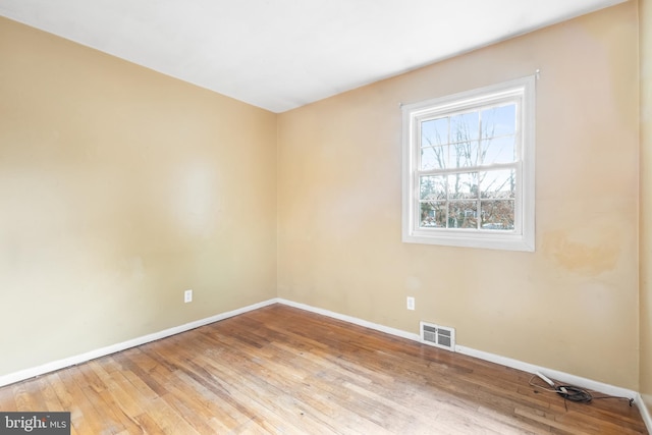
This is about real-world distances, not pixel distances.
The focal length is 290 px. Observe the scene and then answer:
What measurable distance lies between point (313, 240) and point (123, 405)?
2343 mm

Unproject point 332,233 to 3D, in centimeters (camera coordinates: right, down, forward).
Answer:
(8, 20, 348)

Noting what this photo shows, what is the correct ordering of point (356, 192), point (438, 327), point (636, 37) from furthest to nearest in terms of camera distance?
point (356, 192) → point (438, 327) → point (636, 37)

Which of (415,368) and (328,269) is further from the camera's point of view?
(328,269)

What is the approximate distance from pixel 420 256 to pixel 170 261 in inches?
99.2

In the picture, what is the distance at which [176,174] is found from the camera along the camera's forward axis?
118 inches

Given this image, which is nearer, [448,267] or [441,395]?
[441,395]

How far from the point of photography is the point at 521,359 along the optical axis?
2268mm

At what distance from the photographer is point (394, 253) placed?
2953mm

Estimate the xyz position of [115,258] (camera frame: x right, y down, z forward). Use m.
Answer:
(-1.89, 0.37, 2.58)

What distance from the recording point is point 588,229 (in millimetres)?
2010

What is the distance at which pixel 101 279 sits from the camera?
8.20ft

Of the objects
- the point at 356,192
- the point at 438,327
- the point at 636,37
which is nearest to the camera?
the point at 636,37

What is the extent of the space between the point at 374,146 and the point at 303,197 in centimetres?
118

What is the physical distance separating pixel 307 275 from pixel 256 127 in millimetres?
2046

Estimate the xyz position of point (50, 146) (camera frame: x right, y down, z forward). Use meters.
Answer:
(-2.15, -0.56, 2.25)

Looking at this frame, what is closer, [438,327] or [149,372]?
[149,372]

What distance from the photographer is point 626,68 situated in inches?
74.4

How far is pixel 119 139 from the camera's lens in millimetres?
2605

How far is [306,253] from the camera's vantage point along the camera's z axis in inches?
148

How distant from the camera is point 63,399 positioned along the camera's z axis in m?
1.91

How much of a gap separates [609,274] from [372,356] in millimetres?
1822

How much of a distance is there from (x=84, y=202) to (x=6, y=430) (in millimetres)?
1559
